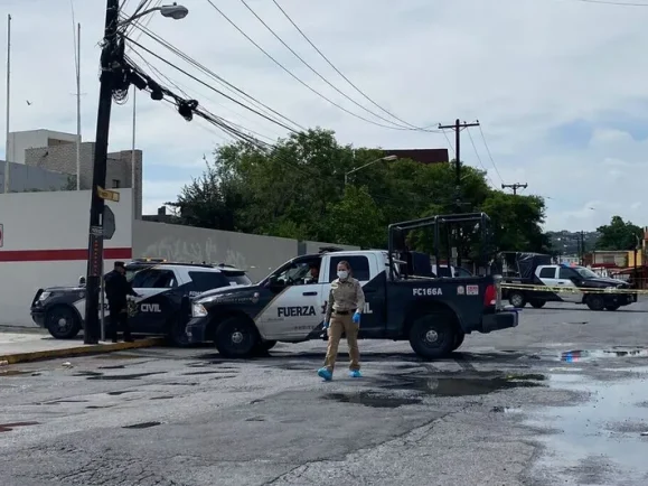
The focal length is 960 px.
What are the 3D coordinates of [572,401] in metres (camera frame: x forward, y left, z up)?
(10.74, -2.80, -1.79)

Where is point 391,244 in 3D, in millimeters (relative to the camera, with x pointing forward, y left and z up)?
(16612, -1166, -29)

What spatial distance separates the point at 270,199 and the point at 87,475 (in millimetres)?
49680

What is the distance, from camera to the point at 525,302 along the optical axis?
39324 mm

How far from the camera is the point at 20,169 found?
57.3m

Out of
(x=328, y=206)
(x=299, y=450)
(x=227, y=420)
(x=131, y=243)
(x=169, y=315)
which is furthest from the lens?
(x=328, y=206)

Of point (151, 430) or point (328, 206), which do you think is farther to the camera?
point (328, 206)

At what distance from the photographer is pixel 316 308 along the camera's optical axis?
1686cm

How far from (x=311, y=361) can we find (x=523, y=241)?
64.5 meters

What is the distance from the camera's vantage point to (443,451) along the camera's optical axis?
25.9 ft

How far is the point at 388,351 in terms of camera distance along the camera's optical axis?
18.4m

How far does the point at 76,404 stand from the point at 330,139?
1970 inches

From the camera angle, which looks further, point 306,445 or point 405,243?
point 405,243

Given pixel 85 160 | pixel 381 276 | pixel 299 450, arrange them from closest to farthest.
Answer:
pixel 299 450
pixel 381 276
pixel 85 160

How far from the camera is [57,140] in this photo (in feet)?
248

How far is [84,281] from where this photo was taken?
2209cm

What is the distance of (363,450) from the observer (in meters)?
7.92

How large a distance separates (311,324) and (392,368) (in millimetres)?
2621

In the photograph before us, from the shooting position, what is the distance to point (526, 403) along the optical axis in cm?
1058

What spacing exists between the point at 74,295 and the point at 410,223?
847cm

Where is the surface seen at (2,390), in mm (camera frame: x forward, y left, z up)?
(12975, 4297, -1970)

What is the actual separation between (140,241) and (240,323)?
877 cm

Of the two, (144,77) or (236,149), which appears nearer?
(144,77)
